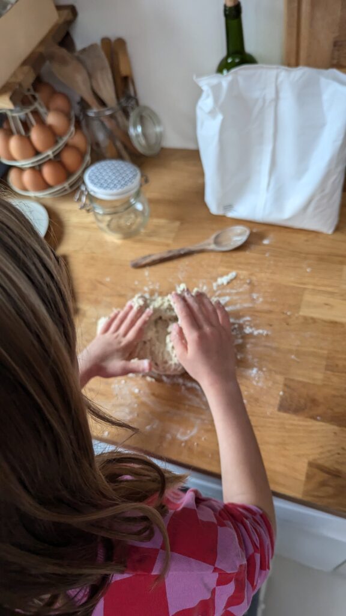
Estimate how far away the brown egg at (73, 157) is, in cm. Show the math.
Edge pixels: (62, 149), (79, 168)
Physical size ≈ 5.0 cm
Apparent size = sqrt((79 - 62)^2 + (168 - 149)^2) = 25 px
Focal length ≈ 470 px
Distance from the camera = focal length * physical size / apparent size = 470 * 5.0 / 25 = 94.0 cm
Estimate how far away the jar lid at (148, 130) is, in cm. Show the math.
Edge pixels: (146, 105), (146, 156)
Physical size ≈ 10.6 cm
Apparent size = 156 - 105 = 51 px
Distance from the camera = focal length * physical size / apparent size = 470 * 10.6 / 51 = 97.7 cm
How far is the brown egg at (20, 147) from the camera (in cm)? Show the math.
Edge pixels: (9, 148), (34, 149)
Physical size ≈ 4.7 cm
Apparent size = sqrt((34 - 9)^2 + (149 - 148)^2) = 25 px
Distance from the camera = focal length * physical size / apparent size = 470 * 4.7 / 25 = 88.4 cm
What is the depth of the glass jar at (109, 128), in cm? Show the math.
Edge pixels: (84, 127), (162, 127)
Physical size ≈ 16.2 cm
Apparent size = 162 - 84 = 78 px
Distance from the camera = focal length * physical size / apparent size = 470 * 16.2 / 78 = 97.6 cm
